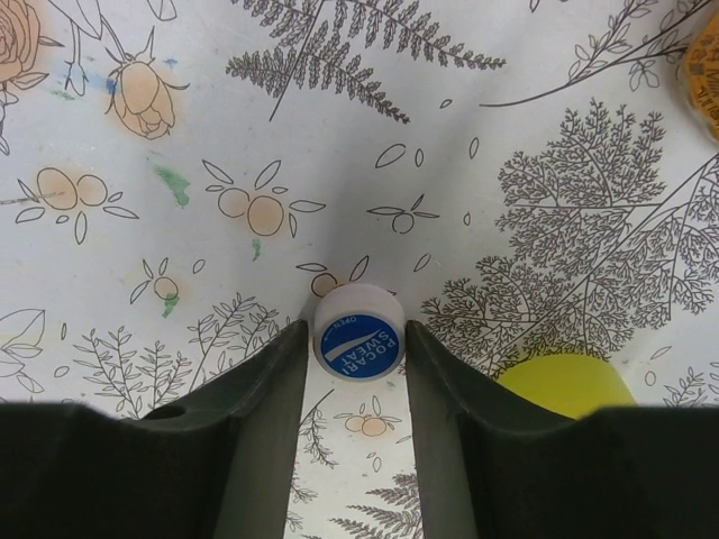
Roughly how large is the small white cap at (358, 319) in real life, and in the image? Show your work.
Real size: about 3.2 cm
Endpoints: (357, 380), (360, 284)
Size in the image = sqrt((360 - 357)^2 + (380 - 284)^2) = 96 px
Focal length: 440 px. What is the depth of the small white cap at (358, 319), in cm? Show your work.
Depth = focal length * real size / size in the image = 440 * 3.2 / 96 = 14.7 cm
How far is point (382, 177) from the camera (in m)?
0.128
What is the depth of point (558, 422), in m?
0.067
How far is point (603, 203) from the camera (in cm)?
13.2
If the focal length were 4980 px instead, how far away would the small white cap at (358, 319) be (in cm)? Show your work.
Depth = focal length * real size / size in the image = 4980 * 3.2 / 96 = 166.0 cm
